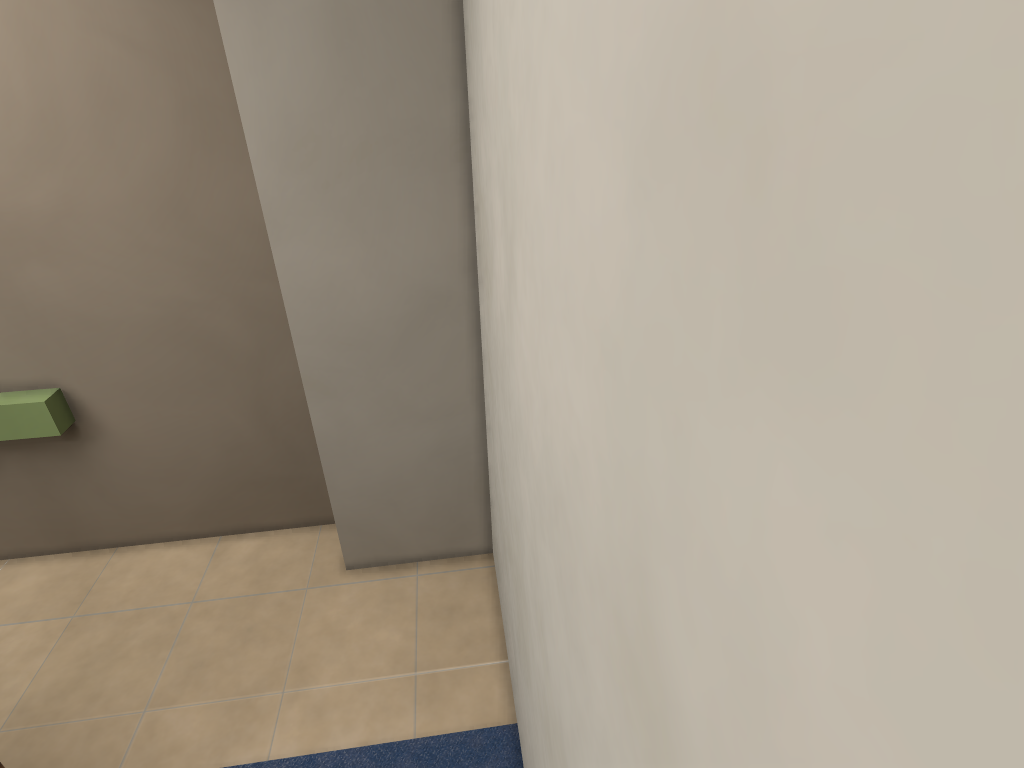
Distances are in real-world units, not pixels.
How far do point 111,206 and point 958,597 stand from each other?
62.04 inches

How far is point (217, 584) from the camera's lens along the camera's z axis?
1.57m

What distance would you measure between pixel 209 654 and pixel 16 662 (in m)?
0.47

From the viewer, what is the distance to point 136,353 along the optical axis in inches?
56.23

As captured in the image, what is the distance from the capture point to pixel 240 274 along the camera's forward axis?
1.37 meters

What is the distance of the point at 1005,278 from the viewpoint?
7.9cm

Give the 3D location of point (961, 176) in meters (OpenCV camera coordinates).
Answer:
(0.067, -0.031, 0.084)

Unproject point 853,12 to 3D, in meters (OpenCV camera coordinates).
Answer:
(0.062, -0.067, 0.102)

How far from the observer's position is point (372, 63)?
40.37 inches

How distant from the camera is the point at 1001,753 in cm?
8.5

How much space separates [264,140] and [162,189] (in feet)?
1.21

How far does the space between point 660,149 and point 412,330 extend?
1.13m

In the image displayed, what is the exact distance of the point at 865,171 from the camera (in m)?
0.10

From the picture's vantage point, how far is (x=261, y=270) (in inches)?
53.98

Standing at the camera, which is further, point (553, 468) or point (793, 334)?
point (553, 468)

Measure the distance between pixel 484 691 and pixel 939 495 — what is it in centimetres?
138.0

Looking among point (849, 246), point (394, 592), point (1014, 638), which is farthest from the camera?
point (394, 592)

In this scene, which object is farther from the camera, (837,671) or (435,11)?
(435,11)

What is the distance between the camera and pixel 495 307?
878 mm

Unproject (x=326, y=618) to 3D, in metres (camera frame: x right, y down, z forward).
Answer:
(-0.482, 0.609, 1.467)

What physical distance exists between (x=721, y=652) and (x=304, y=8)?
45.66 inches

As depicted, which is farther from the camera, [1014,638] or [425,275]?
[425,275]

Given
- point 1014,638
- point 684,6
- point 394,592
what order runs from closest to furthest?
point 1014,638
point 684,6
point 394,592
